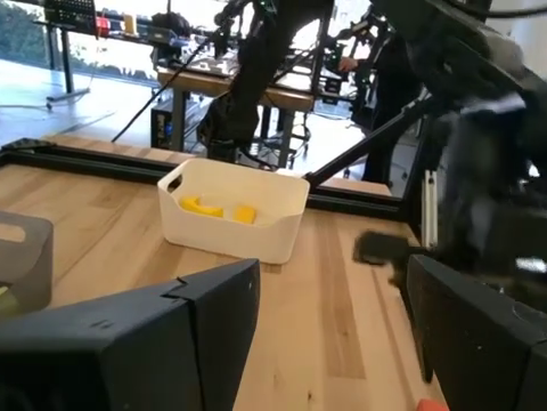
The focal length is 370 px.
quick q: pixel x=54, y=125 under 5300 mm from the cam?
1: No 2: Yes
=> 2
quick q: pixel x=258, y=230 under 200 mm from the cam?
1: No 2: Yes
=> 1
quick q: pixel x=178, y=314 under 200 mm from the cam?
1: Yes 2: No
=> 1
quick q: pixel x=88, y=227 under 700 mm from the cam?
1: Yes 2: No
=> 1
